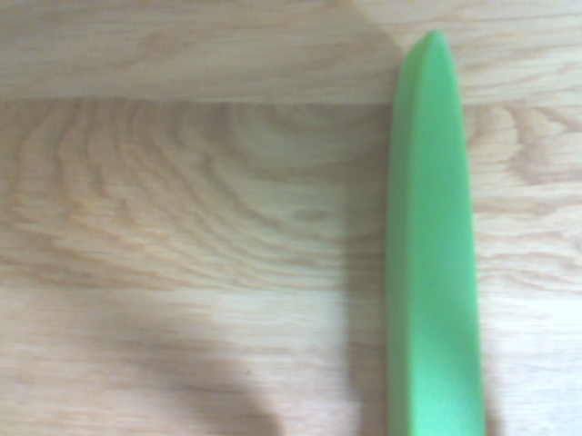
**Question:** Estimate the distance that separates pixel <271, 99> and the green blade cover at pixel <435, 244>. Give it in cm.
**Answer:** 5.6

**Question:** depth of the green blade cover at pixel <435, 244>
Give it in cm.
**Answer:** 12.5

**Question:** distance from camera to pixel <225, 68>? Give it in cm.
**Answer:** 14.4

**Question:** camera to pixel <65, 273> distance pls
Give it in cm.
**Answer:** 14.7

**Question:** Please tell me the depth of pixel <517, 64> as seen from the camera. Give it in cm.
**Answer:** 14.5

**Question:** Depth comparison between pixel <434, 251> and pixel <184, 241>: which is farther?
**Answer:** pixel <184, 241>

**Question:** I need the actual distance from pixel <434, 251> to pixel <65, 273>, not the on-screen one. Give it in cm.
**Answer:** 9.5

